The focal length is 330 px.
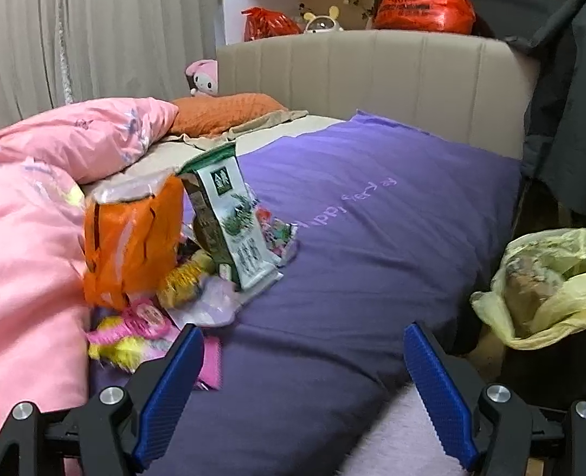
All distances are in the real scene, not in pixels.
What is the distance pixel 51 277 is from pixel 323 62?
1.16 m

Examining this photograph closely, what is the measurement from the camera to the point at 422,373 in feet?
0.31

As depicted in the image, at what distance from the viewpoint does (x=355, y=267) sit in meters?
0.39

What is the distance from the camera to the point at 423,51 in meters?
0.85

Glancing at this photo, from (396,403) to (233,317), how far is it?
0.18 metres

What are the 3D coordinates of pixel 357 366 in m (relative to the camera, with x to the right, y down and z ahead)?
(0.056, 0.113, 0.273)

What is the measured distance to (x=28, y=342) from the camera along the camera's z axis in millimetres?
212

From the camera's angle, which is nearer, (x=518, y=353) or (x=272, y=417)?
(x=272, y=417)

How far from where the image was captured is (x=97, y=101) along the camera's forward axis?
0.81 meters

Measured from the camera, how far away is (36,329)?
22.7 cm

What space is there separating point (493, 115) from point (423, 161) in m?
0.34

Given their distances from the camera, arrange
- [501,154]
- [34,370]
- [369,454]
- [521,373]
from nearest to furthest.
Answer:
[34,370]
[369,454]
[521,373]
[501,154]

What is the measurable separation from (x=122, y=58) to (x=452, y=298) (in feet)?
7.56

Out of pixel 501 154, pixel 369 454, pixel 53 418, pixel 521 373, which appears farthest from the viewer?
pixel 501 154

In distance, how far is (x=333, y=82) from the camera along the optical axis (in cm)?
112.3

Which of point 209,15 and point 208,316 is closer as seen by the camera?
point 208,316

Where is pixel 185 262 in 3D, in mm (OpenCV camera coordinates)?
(-124, 28, 369)

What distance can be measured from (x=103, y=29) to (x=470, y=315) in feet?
7.76

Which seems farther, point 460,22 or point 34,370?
point 460,22

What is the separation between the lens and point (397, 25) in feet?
3.07

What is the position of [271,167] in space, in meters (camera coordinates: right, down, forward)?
(-0.047, -0.156, 0.722)

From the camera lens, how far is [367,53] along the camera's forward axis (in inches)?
38.73

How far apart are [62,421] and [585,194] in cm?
84.4
